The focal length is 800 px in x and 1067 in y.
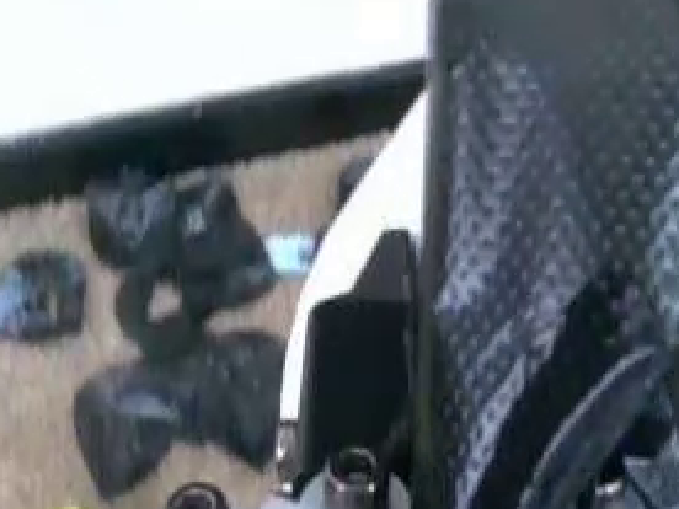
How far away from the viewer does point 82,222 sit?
22.15 inches

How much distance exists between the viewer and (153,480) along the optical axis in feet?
1.598

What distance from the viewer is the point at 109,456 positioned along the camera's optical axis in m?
0.488

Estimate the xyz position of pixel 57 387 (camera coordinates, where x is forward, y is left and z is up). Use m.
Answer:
(0.509, 0.179, -0.064)

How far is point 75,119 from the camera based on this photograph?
53.6 centimetres

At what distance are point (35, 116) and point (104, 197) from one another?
0.210 feet

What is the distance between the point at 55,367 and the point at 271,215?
0.569 feet

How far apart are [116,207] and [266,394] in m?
0.148

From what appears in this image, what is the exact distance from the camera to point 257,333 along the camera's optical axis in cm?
54.5

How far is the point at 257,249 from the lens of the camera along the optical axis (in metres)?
0.578

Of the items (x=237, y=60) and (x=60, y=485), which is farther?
(x=237, y=60)

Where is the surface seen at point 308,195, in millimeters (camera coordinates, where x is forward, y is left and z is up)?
(608, 22, 33)

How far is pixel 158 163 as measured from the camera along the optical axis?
57.8 centimetres

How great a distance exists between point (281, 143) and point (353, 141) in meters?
0.059

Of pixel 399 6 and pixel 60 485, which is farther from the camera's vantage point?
pixel 399 6

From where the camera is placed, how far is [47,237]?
0.554m
